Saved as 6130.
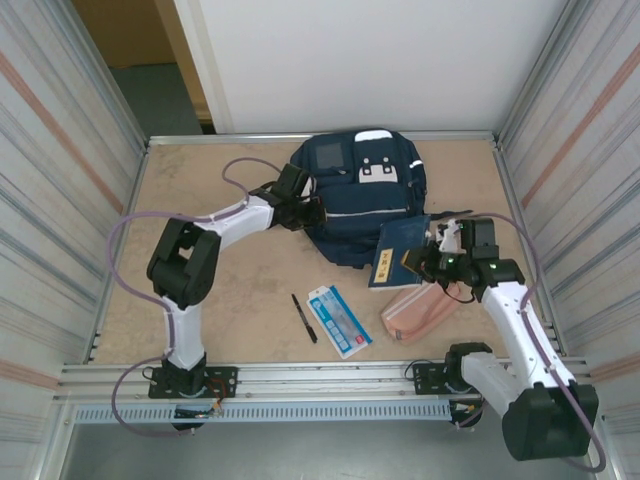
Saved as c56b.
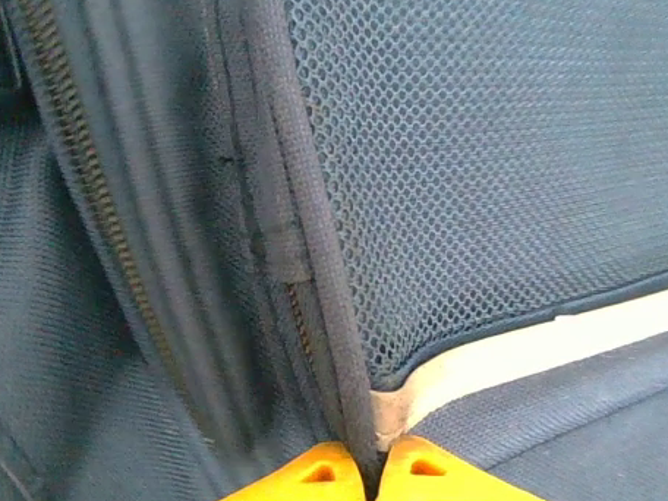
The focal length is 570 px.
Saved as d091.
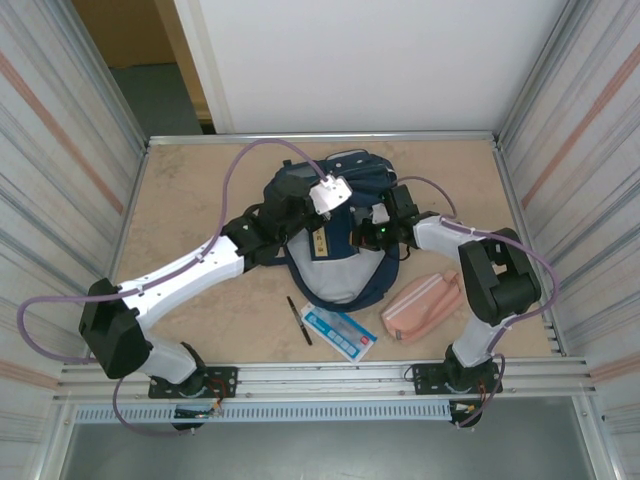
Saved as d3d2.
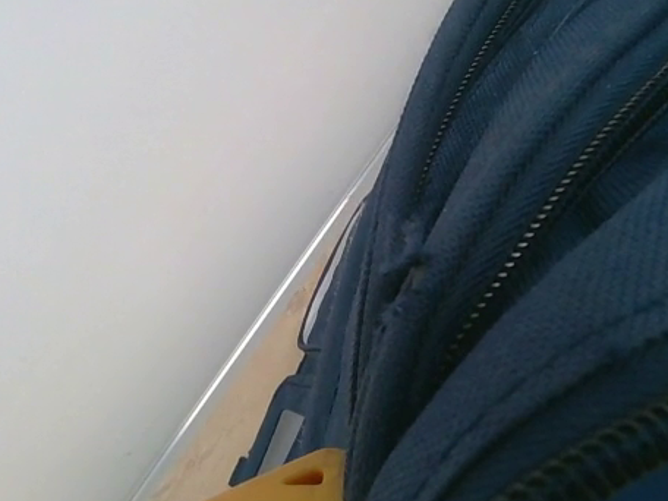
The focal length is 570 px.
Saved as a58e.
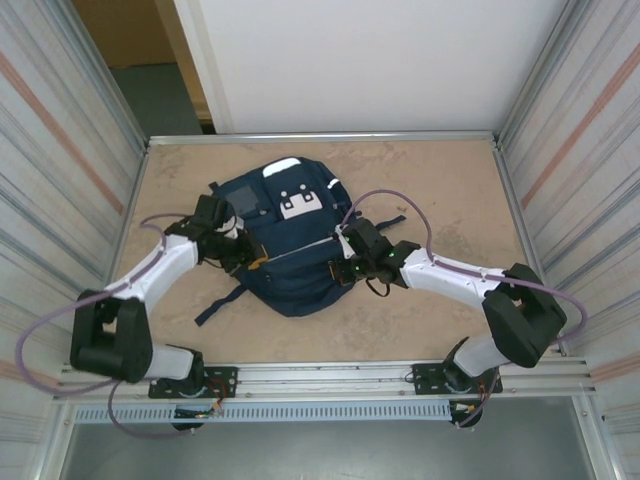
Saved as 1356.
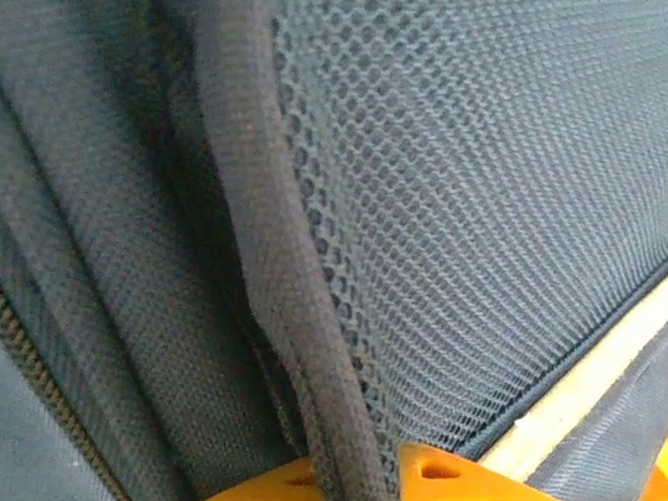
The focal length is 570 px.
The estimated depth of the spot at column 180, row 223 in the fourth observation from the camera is 23.2 inches.
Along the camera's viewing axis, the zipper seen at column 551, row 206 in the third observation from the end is 2.8 inches out.
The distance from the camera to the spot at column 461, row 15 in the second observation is 3.8 inches.
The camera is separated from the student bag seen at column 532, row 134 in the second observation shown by 4.2 inches.
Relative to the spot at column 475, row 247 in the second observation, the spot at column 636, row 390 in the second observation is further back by 1.9 inches.
